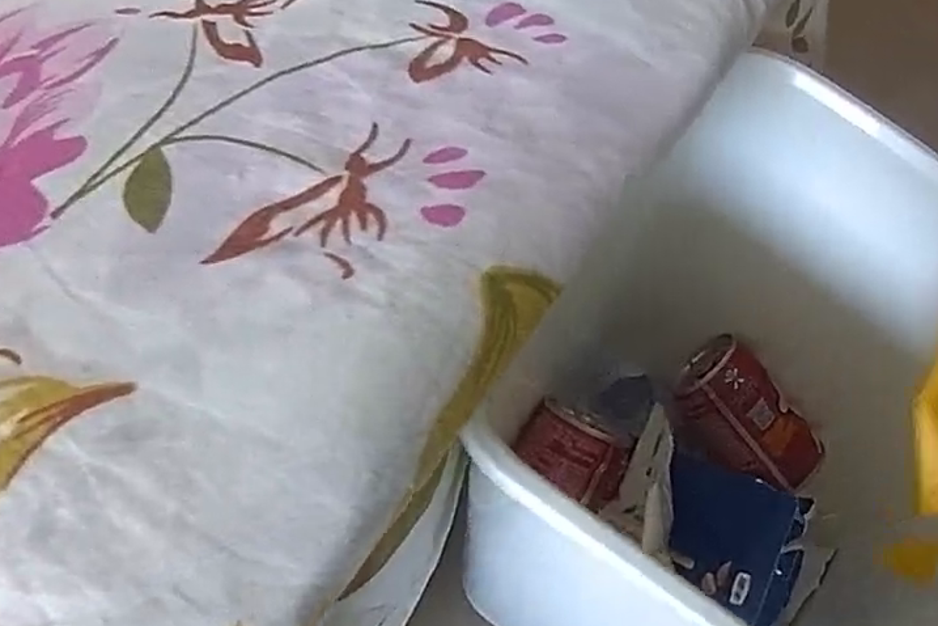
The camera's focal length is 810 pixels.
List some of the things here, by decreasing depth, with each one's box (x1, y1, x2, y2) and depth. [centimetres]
- red soda can: [675, 334, 823, 492]; 40.0 cm
- red soda can: [514, 399, 632, 511]; 36.0 cm

